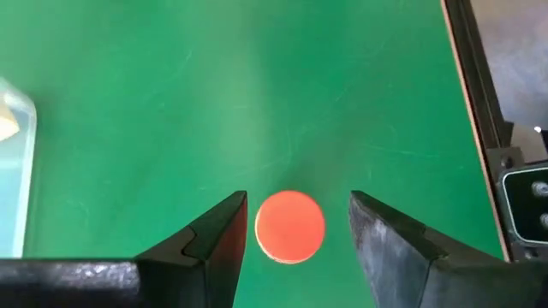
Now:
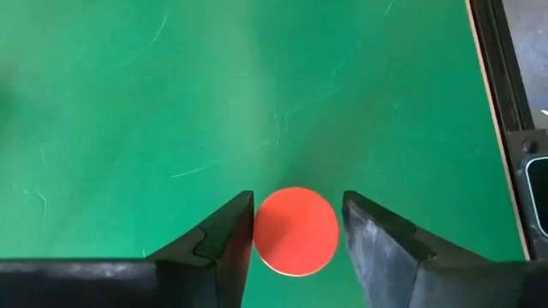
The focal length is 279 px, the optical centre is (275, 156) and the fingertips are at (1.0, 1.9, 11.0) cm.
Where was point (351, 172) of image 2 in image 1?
[349, 183]
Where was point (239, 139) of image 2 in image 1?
[253, 156]
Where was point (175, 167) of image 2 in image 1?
[199, 181]
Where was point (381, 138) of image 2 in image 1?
[376, 154]
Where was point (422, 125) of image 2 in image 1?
[413, 143]
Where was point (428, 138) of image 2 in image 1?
[419, 154]
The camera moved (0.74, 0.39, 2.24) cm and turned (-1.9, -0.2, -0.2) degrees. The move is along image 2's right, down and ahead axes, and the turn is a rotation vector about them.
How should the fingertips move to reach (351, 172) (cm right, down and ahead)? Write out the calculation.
Same point in image 1: (349, 183)
Lens distortion: small
With the camera's turn undone = (349, 183) rotated by (1.9, 0.2, 0.2) degrees = (350, 174)
Parallax in y = 174 − 172 = 2 px, too small to triangulate
Depth by eye ≈ 14.7 cm
Right of the camera = (x − centre x) × depth / focal length = (351 − 275) × 14.7 / 279 = 4.0 cm
Down from the camera = (y − centre y) × depth / focal length = (172 − 156) × 14.7 / 279 = 0.8 cm
From the fingertips = (right, down, depth) − fingertips = (4.0, 0.8, 14.7) − (1.0, 1.9, 11.0) = (3.0, -1.1, 3.7) cm
Would the fingertips close on that exact spot? no
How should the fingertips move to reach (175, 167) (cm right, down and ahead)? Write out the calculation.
Same point in image 1: (199, 181)
Lens distortion: small
With the camera's turn undone = (199, 181) rotated by (1.9, 0.2, 0.2) degrees = (200, 171)
Parallax in x = 200 − 175 = 25 px
Pixels from centre = 200 − 275 = -75 px
Depth = (focal length × move right − pixels from centre × move ahead) / parallax = (279 × 0.74 − (-75) × 2.24) / 25 = (206.46 − (-168)) / 25 = 374.46 / 25 = 15.0 cm
Right of the camera = (x − centre x) × depth / focal length = (175 − 275) × 15.0 / 279 = -5.4 cm
Down from the camera = (y − centre y) × depth / focal length = (167 − 156) × 15.0 / 279 = 0.6 cm
From the fingertips = (right, down, depth) − fingertips = (-5.4, 0.6, 15.0) − (1.0, 1.9, 11.0) = (-6.4, -1.3, 4.0) cm
Would the fingertips close on that exact spot? no
